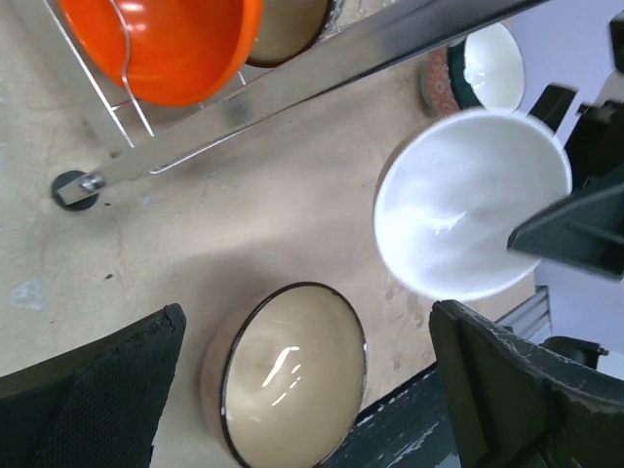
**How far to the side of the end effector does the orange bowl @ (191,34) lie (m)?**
0.067 metres to the left

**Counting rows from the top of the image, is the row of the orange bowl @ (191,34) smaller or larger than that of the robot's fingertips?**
smaller

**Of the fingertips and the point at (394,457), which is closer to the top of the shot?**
the fingertips

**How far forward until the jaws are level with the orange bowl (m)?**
0.141 metres

